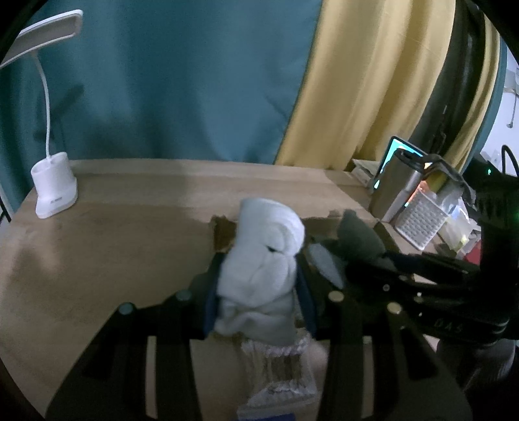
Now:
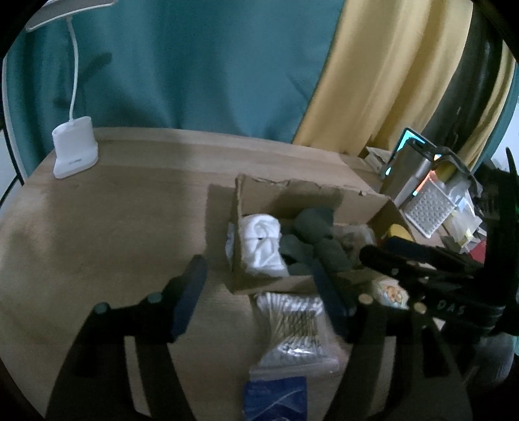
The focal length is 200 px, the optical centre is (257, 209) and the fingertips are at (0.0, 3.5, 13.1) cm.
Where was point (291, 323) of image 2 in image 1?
[275, 369]
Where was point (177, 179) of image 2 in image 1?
[158, 216]
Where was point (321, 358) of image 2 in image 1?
[308, 396]
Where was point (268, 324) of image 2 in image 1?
[252, 371]
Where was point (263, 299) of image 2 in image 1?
[246, 345]
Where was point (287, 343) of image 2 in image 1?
[271, 387]
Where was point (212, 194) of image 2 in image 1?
[192, 230]
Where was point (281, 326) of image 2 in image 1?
[265, 372]
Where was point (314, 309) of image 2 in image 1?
[299, 353]
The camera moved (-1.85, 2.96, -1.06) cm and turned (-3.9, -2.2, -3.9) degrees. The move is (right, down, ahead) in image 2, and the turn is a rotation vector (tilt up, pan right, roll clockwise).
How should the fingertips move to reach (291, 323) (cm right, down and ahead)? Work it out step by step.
Same point in image 1: (275, 369)
Lens distortion: too large to triangulate
Depth by eye ≈ 15.6 cm
Right of the camera ≈ 3.0 cm
Down from the camera ≈ 10.3 cm
From the fingertips = (right, down, depth) - fingertips = (3.0, 10.3, 15.6) - (0.0, 3.5, 13.1) = (3.0, 6.8, 2.5) cm
Between the fingers? no
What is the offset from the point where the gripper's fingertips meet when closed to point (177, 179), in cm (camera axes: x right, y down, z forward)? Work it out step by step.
Same point in image 1: (158, 216)
Lens distortion: too large to triangulate
Depth by eye ≈ 29.5 cm
Right of the camera ≈ -12.7 cm
Down from the camera ≈ -4.7 cm
From the fingertips = (right, down, depth) - fingertips = (-12.7, -4.7, 29.5) - (0.0, 3.5, 13.1) = (-12.7, -8.2, 16.4) cm
Between the fingers? no
